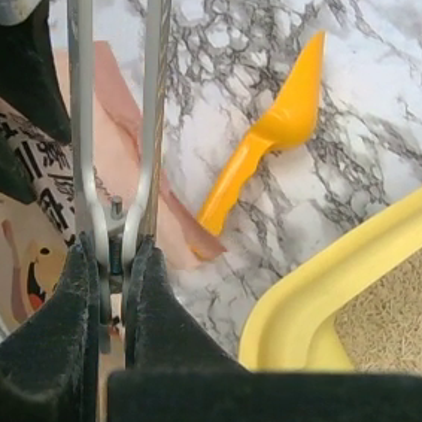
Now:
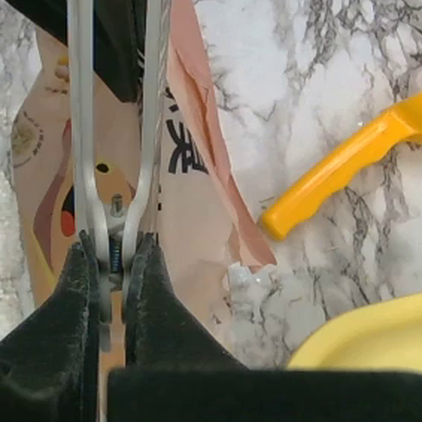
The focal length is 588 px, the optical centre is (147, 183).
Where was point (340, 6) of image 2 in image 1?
[186, 67]
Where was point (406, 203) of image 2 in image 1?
[286, 197]
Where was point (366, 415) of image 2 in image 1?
on the gripper
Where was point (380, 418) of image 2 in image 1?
on the gripper
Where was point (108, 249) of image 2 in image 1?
on the gripper
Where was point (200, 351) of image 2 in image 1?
on the gripper
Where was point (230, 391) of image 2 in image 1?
on the gripper
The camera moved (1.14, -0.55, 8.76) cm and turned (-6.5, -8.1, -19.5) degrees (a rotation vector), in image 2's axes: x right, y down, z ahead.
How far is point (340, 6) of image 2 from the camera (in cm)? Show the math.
Same point in image 1: (186, 67)
Lens distortion: small
Corrected for the turn = (186, 67) rotated by (6.5, 8.1, 19.5) degrees = (322, 29)
Parallax in y = 29 − 6 = 23 px
Pixels from centre = 29 − 183 = -154 px
Depth = (focal length × move down − pixels from centre × move ahead) / parallax = (588 × (-0.55) − (-154) × 8.76) / 23 = (-323.4 − (-1349.04)) / 23 = 1025.64 / 23 = 44.6 cm
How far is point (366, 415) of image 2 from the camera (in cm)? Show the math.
Same point in image 1: it moves with the camera, so can't triangulate
Depth by eye ≈ 3.2 cm
